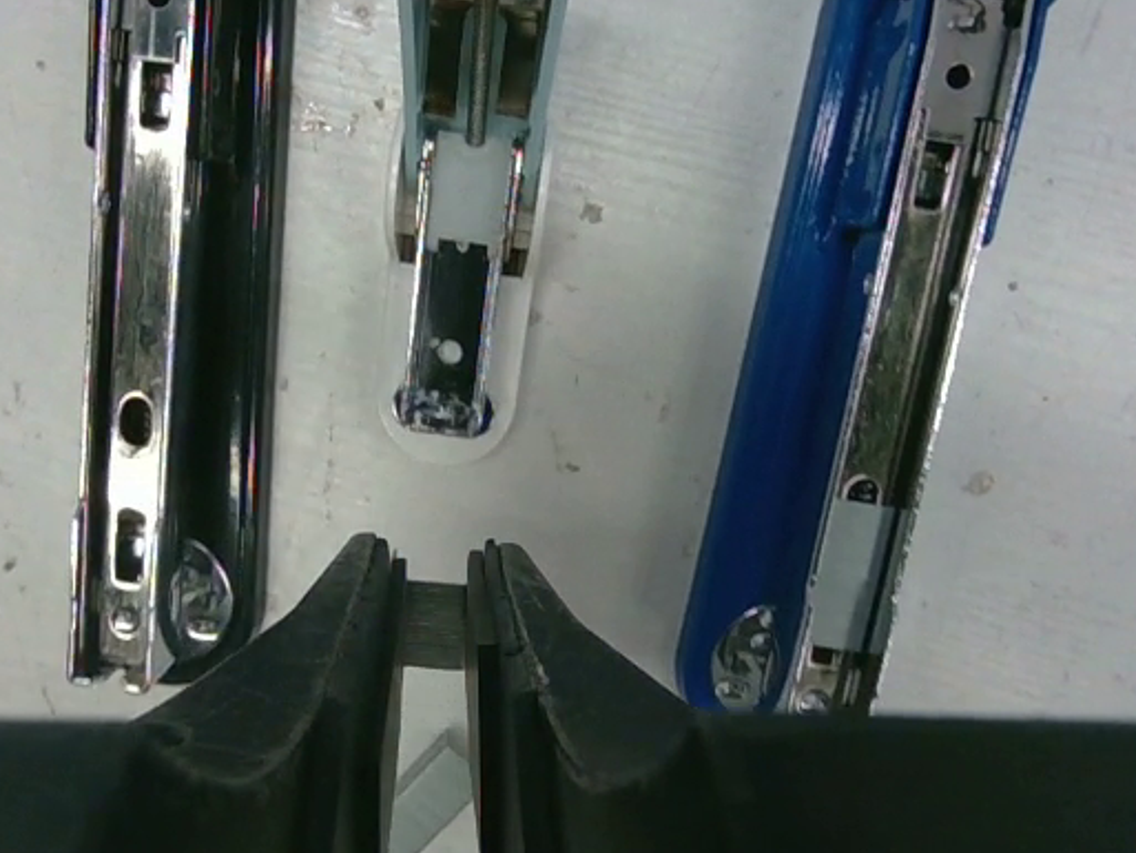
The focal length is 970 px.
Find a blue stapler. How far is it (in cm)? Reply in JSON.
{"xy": [933, 18], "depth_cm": 14.8}
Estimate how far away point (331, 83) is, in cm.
18.2
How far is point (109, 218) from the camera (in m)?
0.16
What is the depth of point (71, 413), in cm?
19.9
